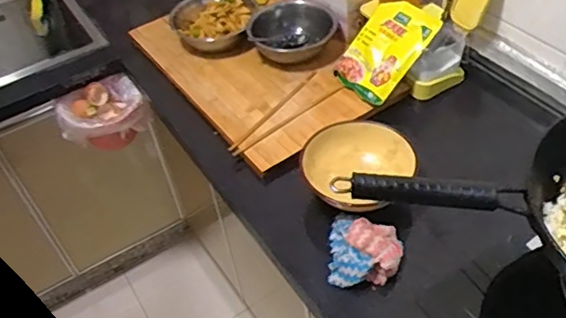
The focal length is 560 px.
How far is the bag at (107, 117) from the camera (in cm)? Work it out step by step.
Edges: (61, 134), (148, 98)
Real size ≈ 20.8 cm
Apparent size = √((148 − 61)² + (134 − 98)²) = 94 px
Distance from the camera = focal length × real size / apparent size = 560 × 20.8 / 94 = 123.9 cm
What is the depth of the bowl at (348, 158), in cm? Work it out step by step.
Edges: (300, 166), (416, 166)
Real size ≈ 18.4 cm
Apparent size = 416 − 300 = 116 px
Distance from the camera = focal length × real size / apparent size = 560 × 18.4 / 116 = 88.8 cm
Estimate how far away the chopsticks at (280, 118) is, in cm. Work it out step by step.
Edges: (230, 150), (338, 80)
Real size ≈ 23.6 cm
Apparent size = √((338 − 230)² + (150 − 80)²) = 129 px
Distance from the camera = focal length × real size / apparent size = 560 × 23.6 / 129 = 102.4 cm
